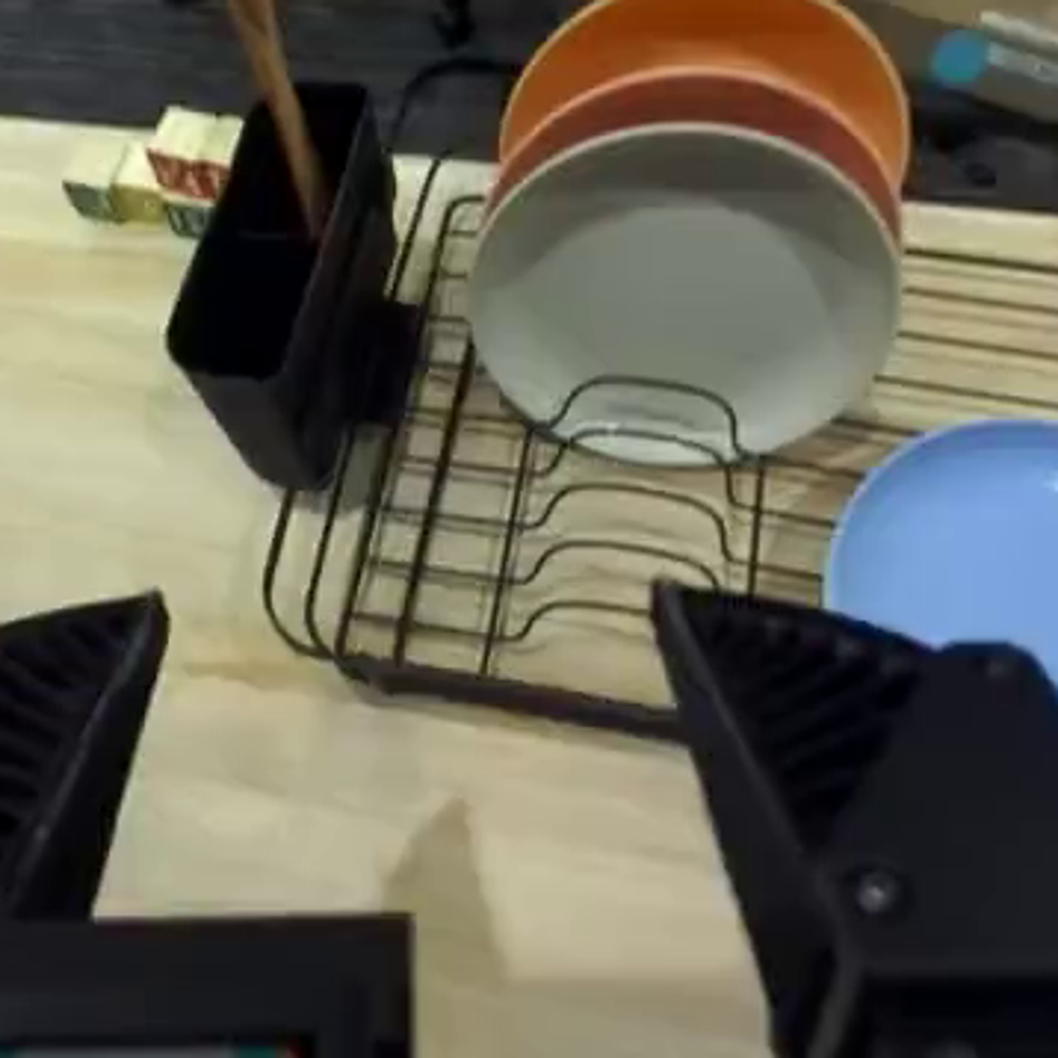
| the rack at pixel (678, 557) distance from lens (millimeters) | 501 |
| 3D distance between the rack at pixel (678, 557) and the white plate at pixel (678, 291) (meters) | 0.122 |
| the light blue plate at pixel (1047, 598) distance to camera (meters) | 0.455 |
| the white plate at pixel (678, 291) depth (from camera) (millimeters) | 465 |
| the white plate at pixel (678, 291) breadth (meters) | 0.172 |
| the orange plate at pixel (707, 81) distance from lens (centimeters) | 39.9 |
